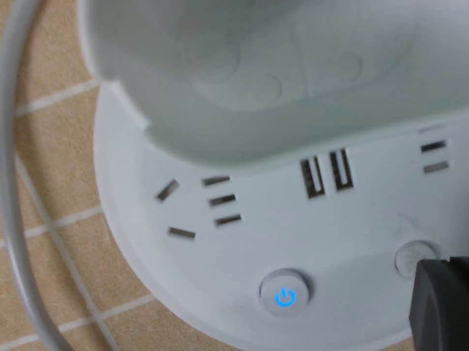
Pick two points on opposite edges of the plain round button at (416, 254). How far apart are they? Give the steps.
True span ≈ 1.4 cm
Edge pixels: (398, 271), (429, 243)
Span in the image = √((429 − 398)² + (271 − 243)²) = 42 px
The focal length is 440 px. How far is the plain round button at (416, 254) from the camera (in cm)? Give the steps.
Distance from the camera = focal length × true span / span in the image = 440 × 1.4 / 42 = 14.7 cm
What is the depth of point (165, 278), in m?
0.143
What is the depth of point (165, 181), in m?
0.132
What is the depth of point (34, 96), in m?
0.151
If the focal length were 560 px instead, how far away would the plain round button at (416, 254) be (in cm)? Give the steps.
Distance from the camera = focal length × true span / span in the image = 560 × 1.4 / 42 = 18.7 cm
